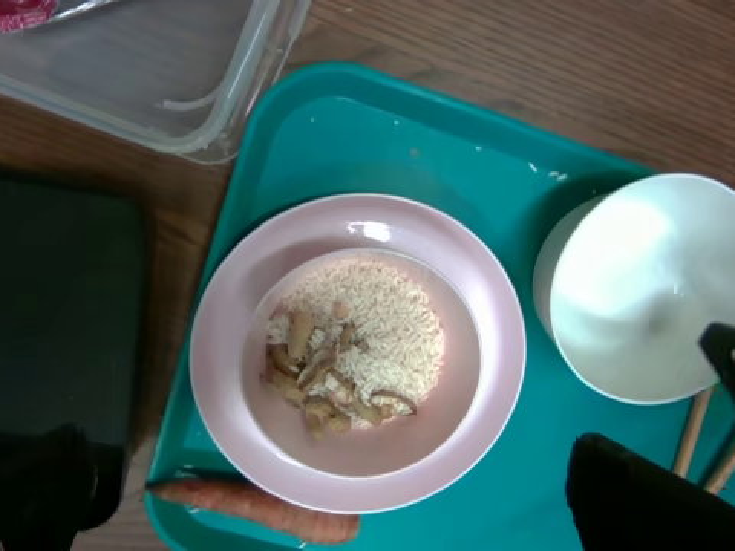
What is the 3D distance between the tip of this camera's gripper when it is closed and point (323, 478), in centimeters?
22.2

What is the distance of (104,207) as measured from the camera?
0.861 ft

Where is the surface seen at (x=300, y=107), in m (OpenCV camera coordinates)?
(-0.037, -0.091, 0.268)

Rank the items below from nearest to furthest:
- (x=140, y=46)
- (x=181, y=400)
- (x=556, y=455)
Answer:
(x=140, y=46) → (x=181, y=400) → (x=556, y=455)

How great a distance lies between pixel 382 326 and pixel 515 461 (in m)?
0.134

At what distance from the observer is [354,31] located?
10.54 inches

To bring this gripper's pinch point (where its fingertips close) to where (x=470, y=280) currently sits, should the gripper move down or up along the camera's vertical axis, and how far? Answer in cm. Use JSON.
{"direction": "up", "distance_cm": 3.1}

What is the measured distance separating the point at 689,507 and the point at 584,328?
0.247m

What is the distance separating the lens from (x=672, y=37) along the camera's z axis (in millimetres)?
291

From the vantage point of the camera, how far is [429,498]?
32.1 cm

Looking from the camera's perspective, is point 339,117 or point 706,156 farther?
point 706,156

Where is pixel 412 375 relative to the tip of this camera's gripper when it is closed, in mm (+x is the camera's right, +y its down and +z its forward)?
(32, 22, 184)

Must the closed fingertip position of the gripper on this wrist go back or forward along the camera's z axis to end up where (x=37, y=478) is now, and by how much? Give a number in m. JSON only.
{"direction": "back", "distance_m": 0.020}

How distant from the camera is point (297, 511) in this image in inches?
11.40

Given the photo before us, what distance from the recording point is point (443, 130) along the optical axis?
0.280 m

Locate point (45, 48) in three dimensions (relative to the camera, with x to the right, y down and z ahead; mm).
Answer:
(-169, -119, 247)

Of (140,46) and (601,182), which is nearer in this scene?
(140,46)

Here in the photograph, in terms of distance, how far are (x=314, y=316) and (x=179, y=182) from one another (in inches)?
4.13

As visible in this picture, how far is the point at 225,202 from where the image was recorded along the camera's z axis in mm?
257

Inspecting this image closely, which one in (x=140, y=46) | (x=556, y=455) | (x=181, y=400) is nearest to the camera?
(x=140, y=46)

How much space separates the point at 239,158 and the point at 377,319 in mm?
113

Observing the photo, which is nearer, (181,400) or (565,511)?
(181,400)

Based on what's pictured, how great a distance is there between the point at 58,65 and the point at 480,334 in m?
0.273

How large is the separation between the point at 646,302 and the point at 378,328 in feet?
0.527

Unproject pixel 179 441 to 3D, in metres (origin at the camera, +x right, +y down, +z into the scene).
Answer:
(-0.113, 0.100, 0.290)

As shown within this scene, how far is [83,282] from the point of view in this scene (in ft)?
0.878

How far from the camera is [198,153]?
0.259 m
